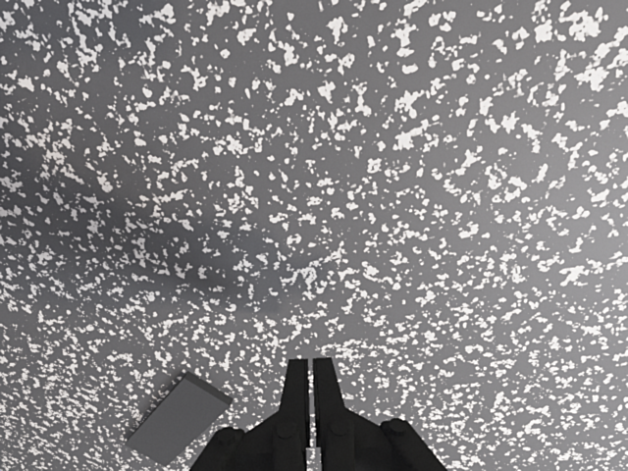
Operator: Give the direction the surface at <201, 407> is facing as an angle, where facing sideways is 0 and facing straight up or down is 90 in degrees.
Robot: 90
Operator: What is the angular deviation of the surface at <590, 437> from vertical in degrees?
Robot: 90
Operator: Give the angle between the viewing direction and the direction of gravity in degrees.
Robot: 24
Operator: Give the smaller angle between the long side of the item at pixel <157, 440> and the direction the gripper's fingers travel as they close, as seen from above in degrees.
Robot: 50
